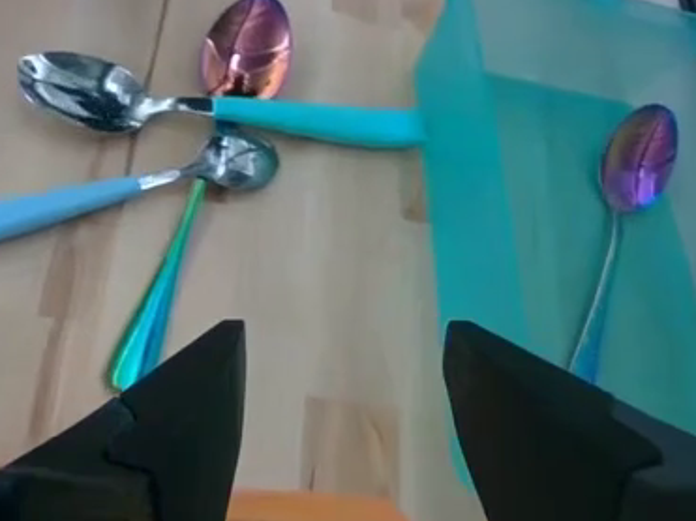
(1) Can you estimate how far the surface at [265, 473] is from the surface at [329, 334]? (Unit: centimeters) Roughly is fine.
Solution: I get 6 centimeters.
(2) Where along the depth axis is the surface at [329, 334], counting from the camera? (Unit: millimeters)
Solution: Around 268 millimeters.
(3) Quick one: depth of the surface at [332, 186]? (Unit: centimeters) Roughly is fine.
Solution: I'd say 30 centimeters.
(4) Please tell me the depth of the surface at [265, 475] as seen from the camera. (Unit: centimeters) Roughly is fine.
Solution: 24 centimeters.
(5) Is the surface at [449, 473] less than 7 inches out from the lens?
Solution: no
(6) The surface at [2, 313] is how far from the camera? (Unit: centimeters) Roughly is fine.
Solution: Roughly 22 centimeters.
